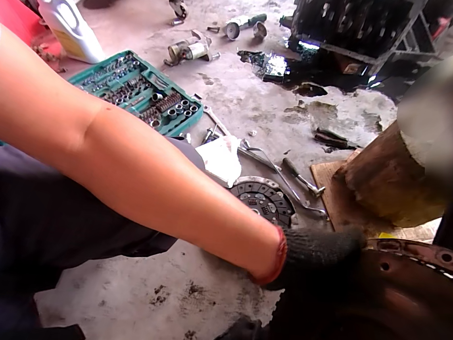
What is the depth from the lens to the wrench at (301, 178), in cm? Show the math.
Edge pixels: (282, 161), (322, 192)
True size parallel to the image plane ≈ 15.7 cm
Apparent size = √((322 - 282)² + (192 - 161)²) = 51 px
Focal length ≈ 230 px
Distance = focal length · true size / apparent size = 230 · 15.7 / 51 = 70.8 cm
